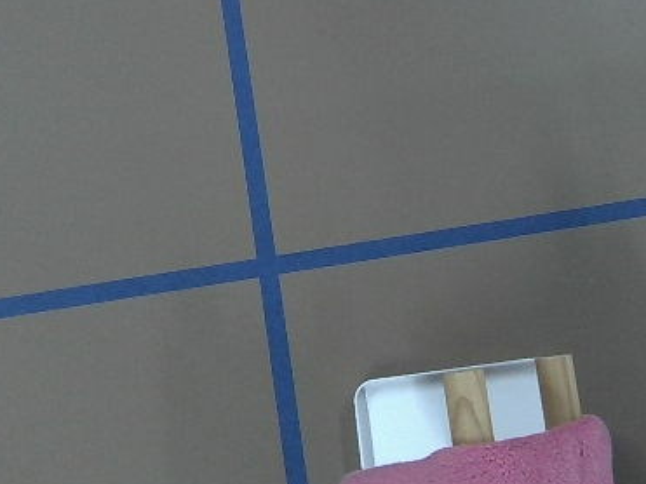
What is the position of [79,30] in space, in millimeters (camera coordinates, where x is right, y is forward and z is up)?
(-133, 452, 116)

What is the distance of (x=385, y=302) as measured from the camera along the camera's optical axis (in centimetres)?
42.5

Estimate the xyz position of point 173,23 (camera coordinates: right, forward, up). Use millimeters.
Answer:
(-83, 452, 121)

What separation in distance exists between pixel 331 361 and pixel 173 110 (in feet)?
0.522

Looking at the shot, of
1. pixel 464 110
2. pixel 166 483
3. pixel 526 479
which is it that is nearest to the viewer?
pixel 526 479

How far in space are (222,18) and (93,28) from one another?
70 mm

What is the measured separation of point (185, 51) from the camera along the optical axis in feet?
1.474

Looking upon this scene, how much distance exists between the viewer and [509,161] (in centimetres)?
43.6

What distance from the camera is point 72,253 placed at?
43.2 cm

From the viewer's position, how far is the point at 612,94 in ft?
1.449

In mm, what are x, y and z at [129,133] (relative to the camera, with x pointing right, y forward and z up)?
(-103, 442, 59)

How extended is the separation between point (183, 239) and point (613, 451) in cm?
24.8

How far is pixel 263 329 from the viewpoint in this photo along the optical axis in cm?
42.4

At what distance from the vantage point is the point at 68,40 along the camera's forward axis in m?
0.451

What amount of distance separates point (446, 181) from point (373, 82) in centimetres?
6.9

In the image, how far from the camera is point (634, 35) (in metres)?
0.447

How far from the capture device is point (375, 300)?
0.426m

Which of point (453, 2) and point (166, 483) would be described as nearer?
point (166, 483)

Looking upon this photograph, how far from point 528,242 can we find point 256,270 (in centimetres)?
14.5

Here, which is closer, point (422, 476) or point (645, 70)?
point (422, 476)

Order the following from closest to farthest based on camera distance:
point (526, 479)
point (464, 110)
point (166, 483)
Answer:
point (526, 479) < point (166, 483) < point (464, 110)

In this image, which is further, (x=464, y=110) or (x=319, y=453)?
(x=464, y=110)
